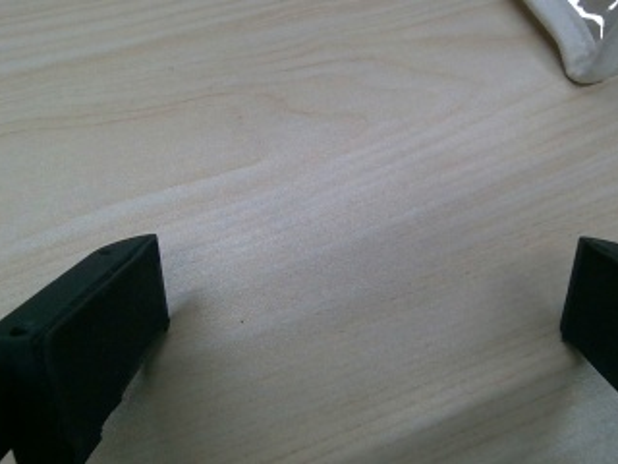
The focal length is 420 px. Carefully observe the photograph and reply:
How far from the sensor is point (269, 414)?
0.311 ft

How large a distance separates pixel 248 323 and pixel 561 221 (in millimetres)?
88

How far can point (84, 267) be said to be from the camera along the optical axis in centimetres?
7.5

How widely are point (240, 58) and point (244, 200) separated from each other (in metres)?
0.054

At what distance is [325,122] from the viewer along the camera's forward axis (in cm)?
12.9

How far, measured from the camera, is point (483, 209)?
0.115m

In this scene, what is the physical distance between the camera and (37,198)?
0.397 ft

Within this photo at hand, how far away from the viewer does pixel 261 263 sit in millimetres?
110

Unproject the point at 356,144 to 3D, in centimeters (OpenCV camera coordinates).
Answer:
(1.4, -2.6, 12.5)

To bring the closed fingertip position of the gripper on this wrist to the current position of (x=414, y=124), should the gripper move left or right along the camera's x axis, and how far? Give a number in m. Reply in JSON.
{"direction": "right", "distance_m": 0.018}

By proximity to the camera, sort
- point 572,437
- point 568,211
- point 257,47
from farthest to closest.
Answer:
point 257,47 > point 568,211 > point 572,437

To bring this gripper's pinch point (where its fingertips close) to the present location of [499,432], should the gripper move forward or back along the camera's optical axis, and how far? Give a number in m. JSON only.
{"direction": "back", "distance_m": 0.022}

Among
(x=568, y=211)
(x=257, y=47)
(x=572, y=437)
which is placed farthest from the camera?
(x=257, y=47)

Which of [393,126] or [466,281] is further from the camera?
[393,126]

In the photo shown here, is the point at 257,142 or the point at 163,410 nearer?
the point at 163,410

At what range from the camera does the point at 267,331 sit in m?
0.103

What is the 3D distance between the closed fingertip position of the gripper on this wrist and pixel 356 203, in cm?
1.6

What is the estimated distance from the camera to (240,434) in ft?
0.307

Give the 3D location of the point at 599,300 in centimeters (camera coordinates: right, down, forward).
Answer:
(5.2, 1.2, 7.3)

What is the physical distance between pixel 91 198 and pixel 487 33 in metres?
0.139

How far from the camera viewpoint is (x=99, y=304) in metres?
0.069

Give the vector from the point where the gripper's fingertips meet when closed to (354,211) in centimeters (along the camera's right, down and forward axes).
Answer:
(-0.2, -1.3, 0.3)

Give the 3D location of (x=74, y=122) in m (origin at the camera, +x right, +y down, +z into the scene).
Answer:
(-0.072, -0.034, 0.132)

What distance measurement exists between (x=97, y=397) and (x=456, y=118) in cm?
11.7
